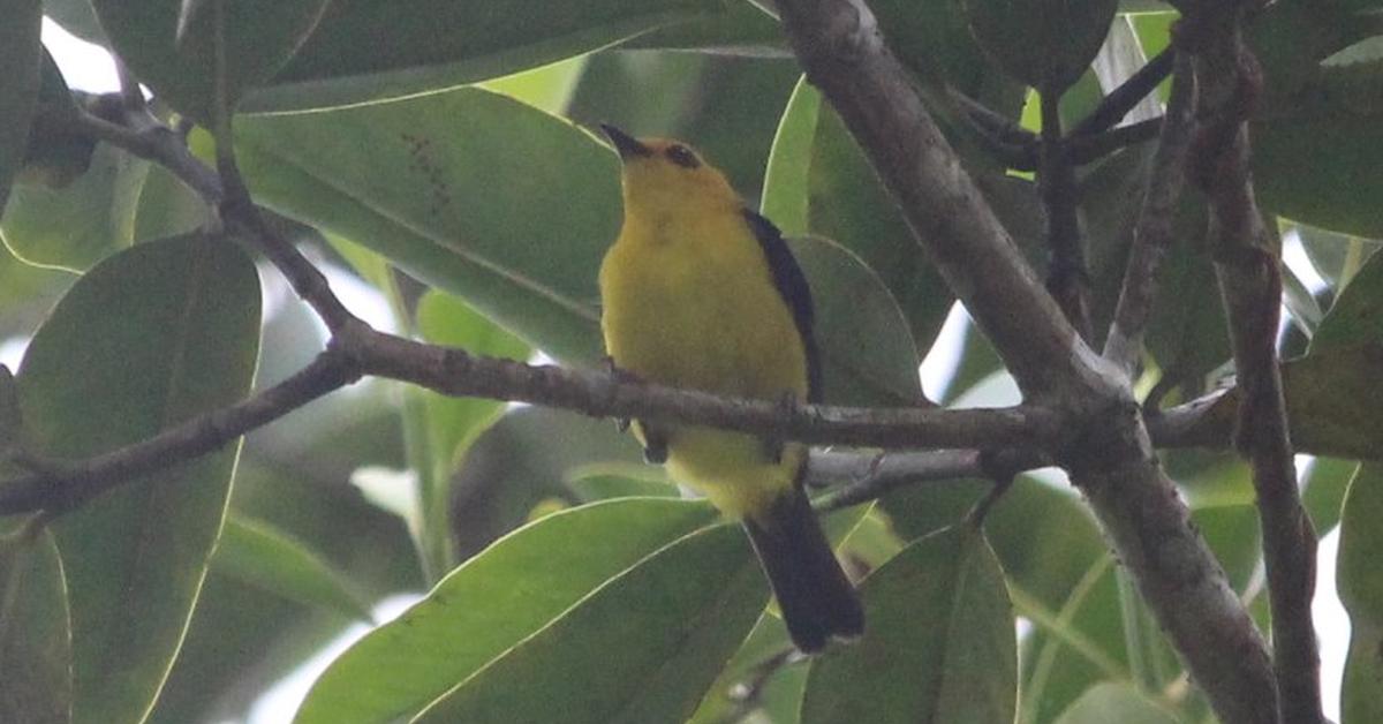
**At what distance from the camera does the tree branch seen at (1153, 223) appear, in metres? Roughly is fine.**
About 0.66 meters.

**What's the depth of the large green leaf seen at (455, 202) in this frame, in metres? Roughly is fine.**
About 0.79 meters.

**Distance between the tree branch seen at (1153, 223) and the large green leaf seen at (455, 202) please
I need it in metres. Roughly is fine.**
About 0.22 meters.

